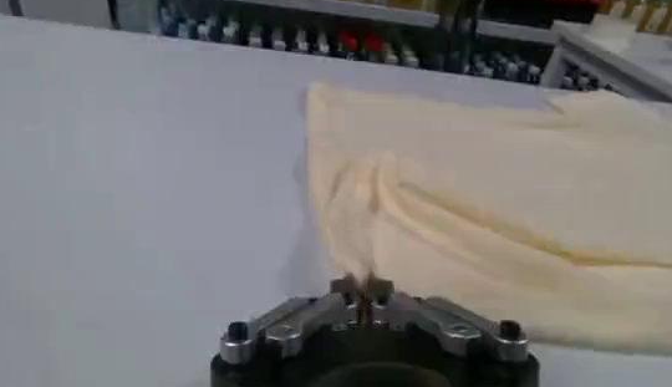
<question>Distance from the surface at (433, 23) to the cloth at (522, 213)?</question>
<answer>43.1in</answer>
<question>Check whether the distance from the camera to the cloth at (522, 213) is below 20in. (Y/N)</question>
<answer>Y</answer>
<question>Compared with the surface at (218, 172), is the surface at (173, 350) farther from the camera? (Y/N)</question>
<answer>N</answer>
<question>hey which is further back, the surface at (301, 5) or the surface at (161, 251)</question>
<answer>the surface at (301, 5)</answer>
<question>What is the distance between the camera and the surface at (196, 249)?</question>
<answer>9.5in</answer>
